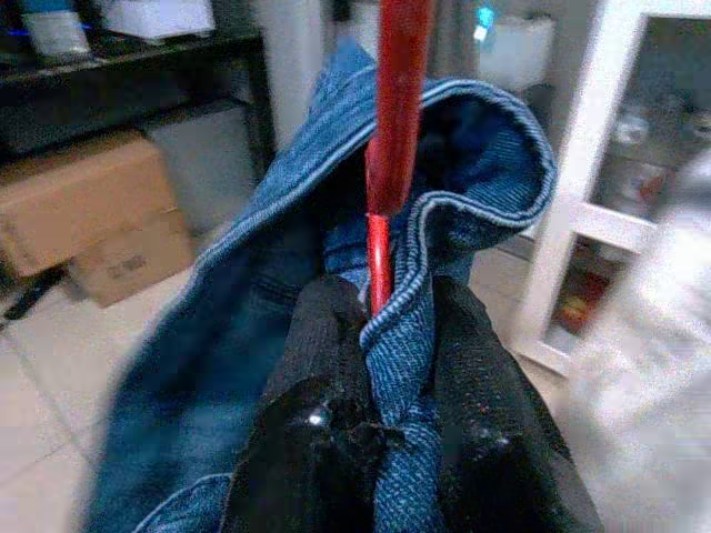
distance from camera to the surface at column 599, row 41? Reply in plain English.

Estimated at 68.7cm.

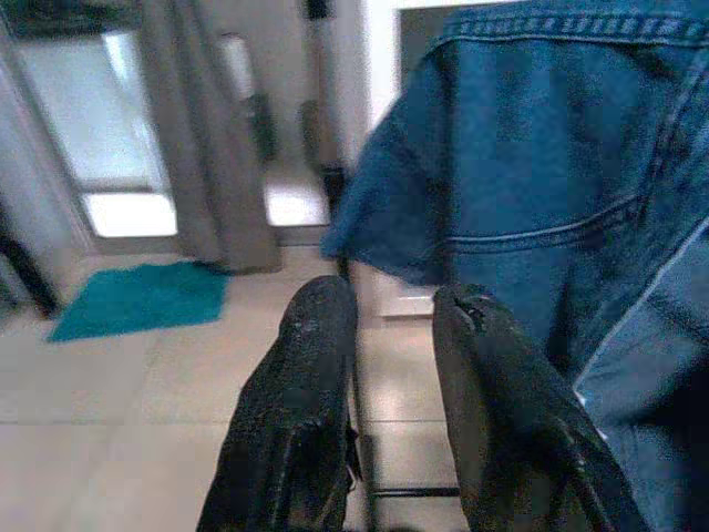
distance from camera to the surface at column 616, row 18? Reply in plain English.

Estimated at 19.7cm.

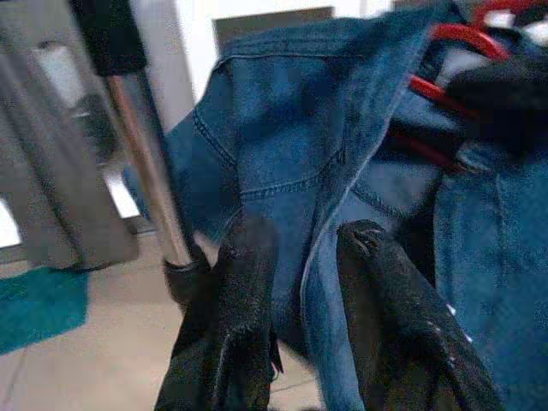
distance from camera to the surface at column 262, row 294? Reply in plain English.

Estimated at 6.9cm.

